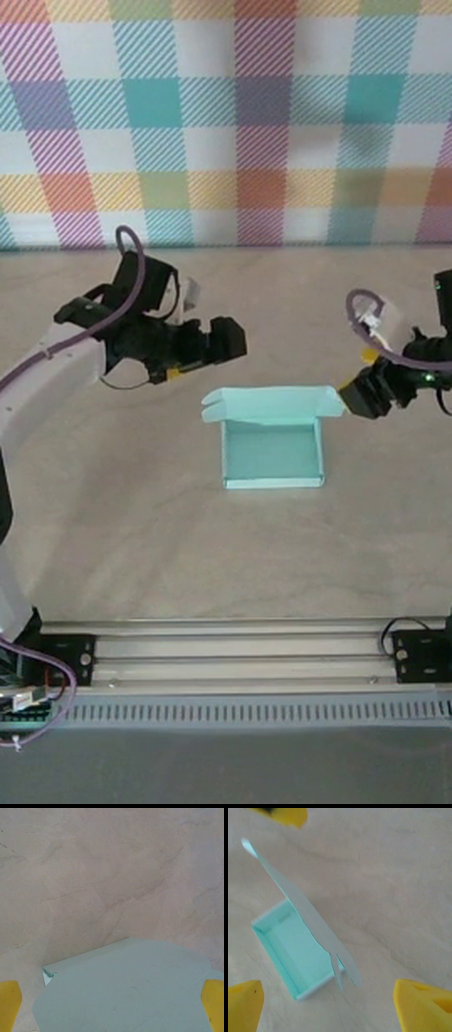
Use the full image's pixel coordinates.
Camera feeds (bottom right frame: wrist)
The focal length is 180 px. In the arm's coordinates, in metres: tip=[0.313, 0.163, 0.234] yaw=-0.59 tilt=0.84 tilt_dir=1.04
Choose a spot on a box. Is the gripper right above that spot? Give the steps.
Box: pixel (294, 952)
Where the gripper would land: (335, 992)
Error right in the picture ≈ -0.072 m
Error up in the picture ≈ 0.068 m
Picture right, in the arm's axes = (cos(yaw), sin(yaw)) = (cos(-0.59), sin(-0.59)) = (0.831, -0.556)
Picture up, in the arm's axes = (-sin(yaw), cos(yaw)) = (0.556, 0.831)
Move = error right * picture right + error up * picture up = -0.072 * (0.831, -0.556) + 0.068 * (0.556, 0.831) = (-0.022, 0.097) m
Goal = tip + move = (0.313, 0.163) + (-0.022, 0.097) = (0.291, 0.260) m
Length of the move = sqrt((-0.022)^2 + 0.097^2) = 0.099 m
Lined up (within 0.02 m)? 0.099 >= 0.02, so no
